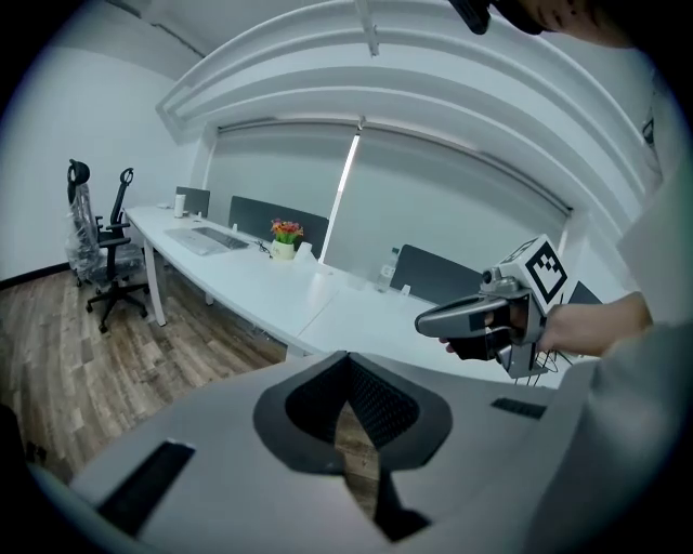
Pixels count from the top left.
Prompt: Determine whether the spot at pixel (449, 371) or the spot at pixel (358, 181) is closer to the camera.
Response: That would be the spot at pixel (449, 371).

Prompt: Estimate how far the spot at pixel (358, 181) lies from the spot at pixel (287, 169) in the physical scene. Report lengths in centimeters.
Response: I get 61.8 centimetres.

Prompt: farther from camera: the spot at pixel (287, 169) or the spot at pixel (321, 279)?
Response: The spot at pixel (287, 169) is deeper.

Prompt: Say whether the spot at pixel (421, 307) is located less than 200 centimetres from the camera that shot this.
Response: yes

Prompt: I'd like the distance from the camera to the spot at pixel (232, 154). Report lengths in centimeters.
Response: I'd say 128.4 centimetres.

